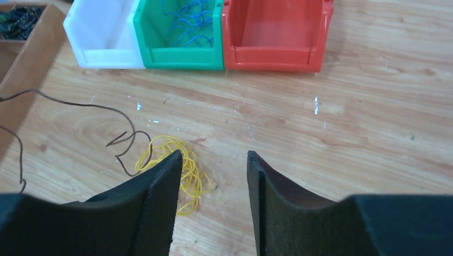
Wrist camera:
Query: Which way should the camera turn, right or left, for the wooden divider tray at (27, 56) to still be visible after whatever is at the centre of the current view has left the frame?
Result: Left
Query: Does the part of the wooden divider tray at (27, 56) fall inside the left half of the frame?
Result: Yes
